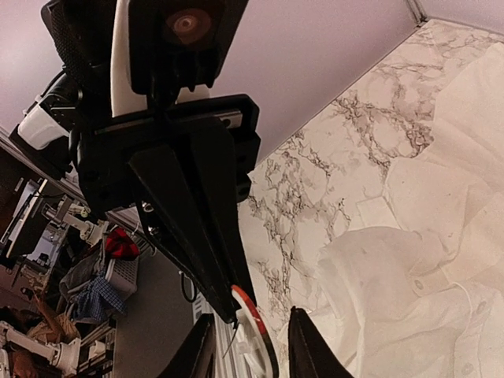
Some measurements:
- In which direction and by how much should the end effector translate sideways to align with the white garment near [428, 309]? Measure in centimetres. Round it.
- 14 centimetres right
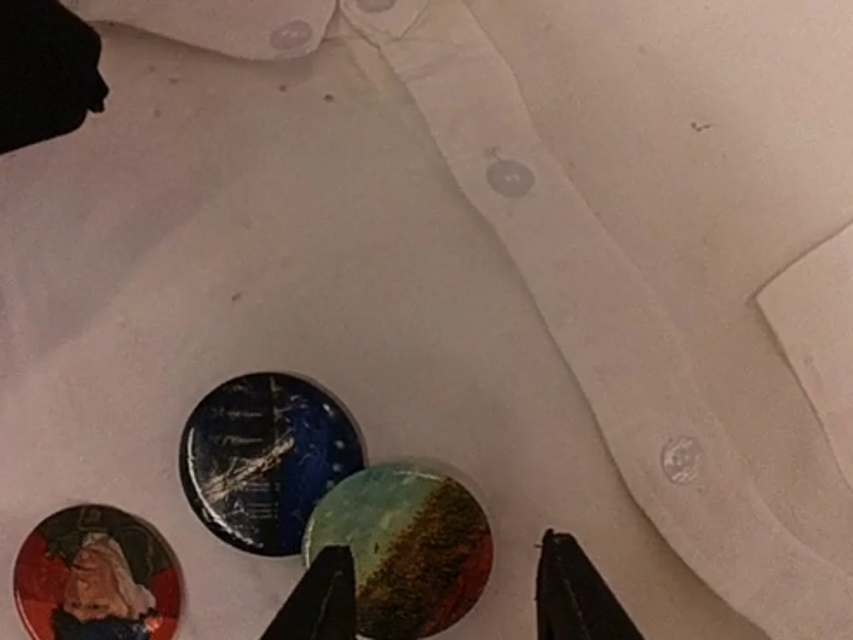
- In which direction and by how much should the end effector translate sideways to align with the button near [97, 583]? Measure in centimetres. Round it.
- 8 centimetres left
